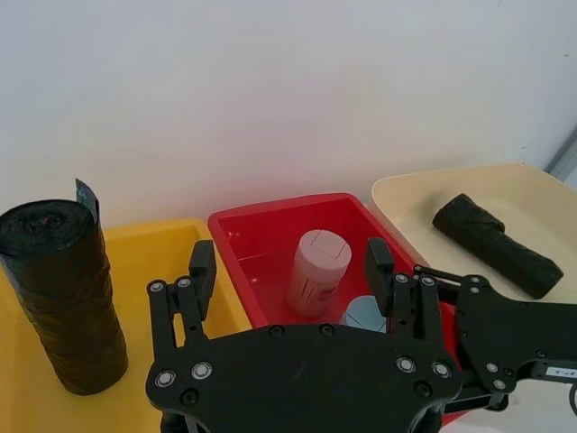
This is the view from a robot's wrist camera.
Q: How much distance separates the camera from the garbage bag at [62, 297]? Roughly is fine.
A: About 7 inches
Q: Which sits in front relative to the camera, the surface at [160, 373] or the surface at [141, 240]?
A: The surface at [160, 373]
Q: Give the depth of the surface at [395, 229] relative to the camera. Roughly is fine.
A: About 15 inches
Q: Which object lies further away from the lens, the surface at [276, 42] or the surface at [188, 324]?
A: The surface at [276, 42]
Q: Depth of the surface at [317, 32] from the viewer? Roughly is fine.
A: About 13 inches
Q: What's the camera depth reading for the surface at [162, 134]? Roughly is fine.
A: About 13 inches
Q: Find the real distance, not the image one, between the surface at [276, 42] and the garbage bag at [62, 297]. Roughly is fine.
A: About 10 inches
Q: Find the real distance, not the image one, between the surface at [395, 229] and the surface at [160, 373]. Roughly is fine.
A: About 12 inches
